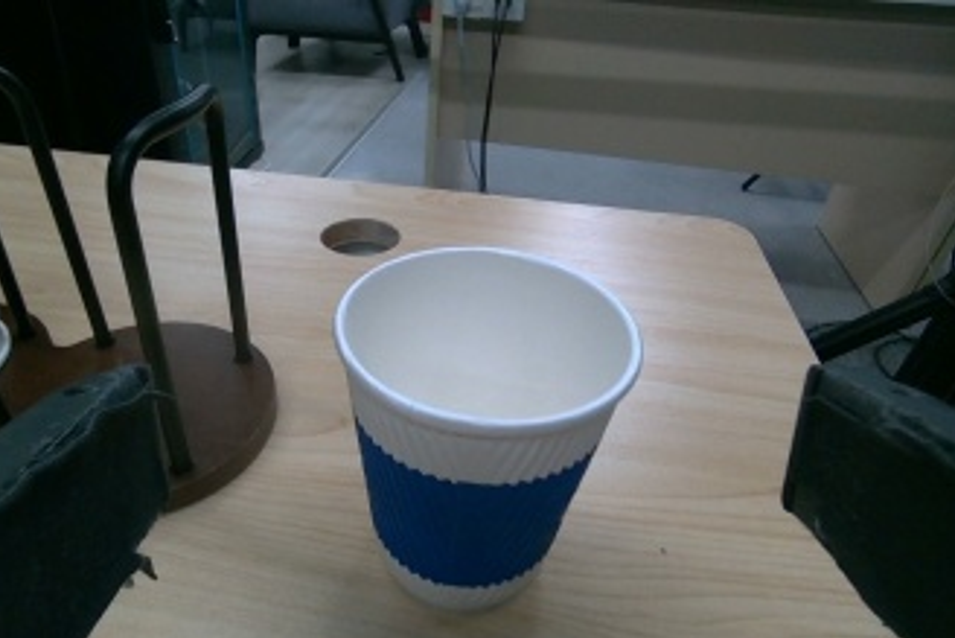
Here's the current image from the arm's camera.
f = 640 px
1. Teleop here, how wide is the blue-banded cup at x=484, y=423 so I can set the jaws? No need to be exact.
0.07 m
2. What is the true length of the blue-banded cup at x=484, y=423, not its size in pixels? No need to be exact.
0.10 m
